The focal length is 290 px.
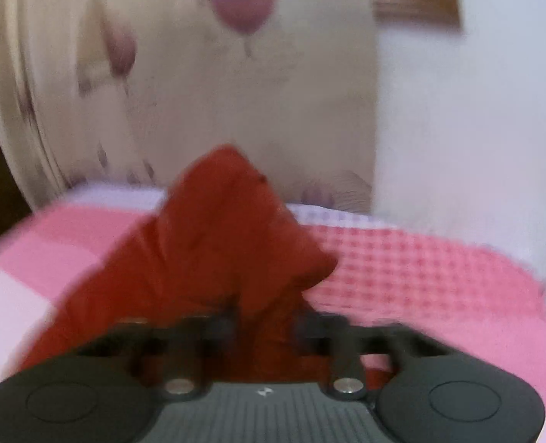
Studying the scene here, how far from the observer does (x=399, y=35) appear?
30.7 cm

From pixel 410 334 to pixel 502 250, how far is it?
1.425 ft

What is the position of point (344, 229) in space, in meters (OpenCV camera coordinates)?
(0.110, 0.011, 0.437)

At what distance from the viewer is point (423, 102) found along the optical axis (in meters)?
0.34

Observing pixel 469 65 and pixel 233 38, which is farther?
pixel 233 38

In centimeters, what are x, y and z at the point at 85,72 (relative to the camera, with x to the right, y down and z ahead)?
(-48.2, -40.0, 55.6)

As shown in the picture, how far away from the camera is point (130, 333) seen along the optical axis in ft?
0.25

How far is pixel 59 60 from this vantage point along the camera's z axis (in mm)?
537

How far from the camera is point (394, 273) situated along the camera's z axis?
34.7 centimetres

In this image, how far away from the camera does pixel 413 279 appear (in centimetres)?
33.5

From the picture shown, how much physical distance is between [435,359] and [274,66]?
1.353 ft

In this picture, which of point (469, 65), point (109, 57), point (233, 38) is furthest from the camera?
point (109, 57)

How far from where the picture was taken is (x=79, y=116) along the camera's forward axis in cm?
64.6

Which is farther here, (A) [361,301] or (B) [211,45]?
(B) [211,45]

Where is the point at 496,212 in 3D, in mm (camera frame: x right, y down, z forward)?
(356, -22, 357)

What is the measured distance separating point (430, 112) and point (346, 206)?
21.1cm

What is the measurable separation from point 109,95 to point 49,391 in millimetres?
729

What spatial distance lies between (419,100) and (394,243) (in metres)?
0.21

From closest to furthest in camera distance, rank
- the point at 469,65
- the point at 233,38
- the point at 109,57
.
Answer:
the point at 469,65, the point at 233,38, the point at 109,57

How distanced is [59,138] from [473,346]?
1074mm

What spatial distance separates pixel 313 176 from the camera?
0.47 m

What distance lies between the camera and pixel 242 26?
34.5 centimetres
